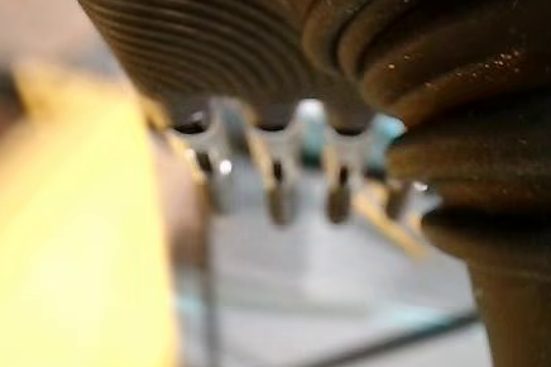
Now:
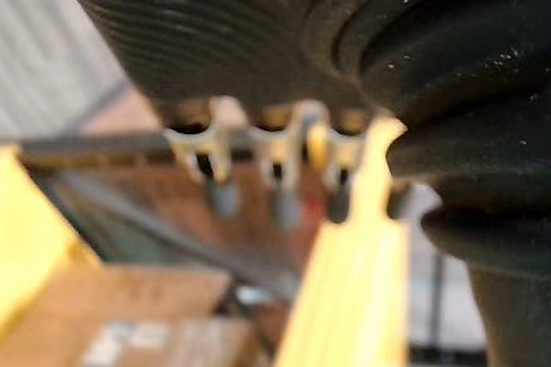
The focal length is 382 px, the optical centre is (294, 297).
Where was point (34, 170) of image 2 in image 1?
out of view
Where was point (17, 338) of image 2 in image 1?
out of view
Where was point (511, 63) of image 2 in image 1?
on the gripper
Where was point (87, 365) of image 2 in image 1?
out of view
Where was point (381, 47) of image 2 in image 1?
on the gripper
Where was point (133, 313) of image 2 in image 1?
out of view
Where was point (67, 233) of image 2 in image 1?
out of view
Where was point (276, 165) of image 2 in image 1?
on the gripper
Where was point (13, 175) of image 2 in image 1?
out of view
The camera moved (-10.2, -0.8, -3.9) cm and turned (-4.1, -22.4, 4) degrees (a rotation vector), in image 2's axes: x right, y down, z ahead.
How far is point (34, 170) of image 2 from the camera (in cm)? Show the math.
Match in image 1: out of view, so can't triangulate
Estimated depth ≈ 51.3 cm
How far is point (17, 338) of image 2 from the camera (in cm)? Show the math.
Match in image 1: out of view, so can't triangulate
Estimated depth ≈ 48.2 cm
